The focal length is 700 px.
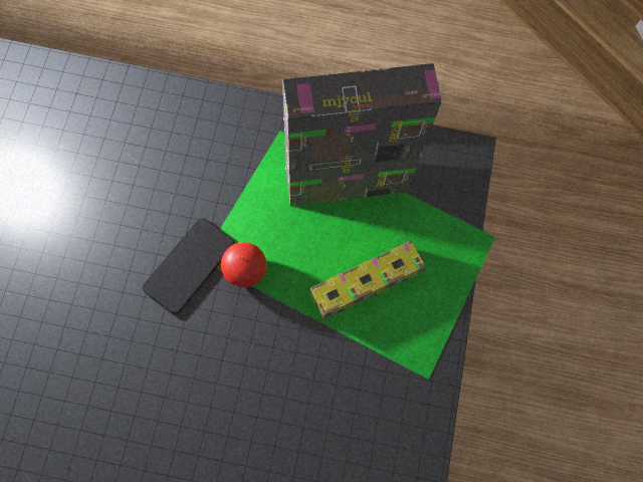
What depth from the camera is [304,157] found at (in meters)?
0.986

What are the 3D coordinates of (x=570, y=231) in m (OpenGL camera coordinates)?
(0.671, 0.026, -1.896)

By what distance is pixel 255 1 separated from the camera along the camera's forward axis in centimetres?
209.1

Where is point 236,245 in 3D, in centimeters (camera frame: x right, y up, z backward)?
(-13.0, -0.7, -107.9)

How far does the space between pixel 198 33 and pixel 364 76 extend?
50.88 inches

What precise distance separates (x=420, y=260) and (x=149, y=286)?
0.428 metres

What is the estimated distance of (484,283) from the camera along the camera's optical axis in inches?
72.54

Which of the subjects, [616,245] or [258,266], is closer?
[258,266]

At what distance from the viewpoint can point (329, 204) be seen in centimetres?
116.5

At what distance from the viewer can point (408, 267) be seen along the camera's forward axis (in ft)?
3.601

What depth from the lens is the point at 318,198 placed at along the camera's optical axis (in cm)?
114.4

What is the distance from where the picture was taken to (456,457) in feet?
5.591

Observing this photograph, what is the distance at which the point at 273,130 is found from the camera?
1.205 metres

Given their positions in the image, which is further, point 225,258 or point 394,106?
point 225,258

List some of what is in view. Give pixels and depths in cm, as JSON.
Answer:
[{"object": "box", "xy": [357, 132], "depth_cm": 93.4}, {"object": "phone", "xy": [188, 266], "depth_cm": 111.5}]

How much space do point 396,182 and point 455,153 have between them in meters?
0.146

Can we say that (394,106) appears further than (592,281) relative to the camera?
No

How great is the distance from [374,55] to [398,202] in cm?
99.8
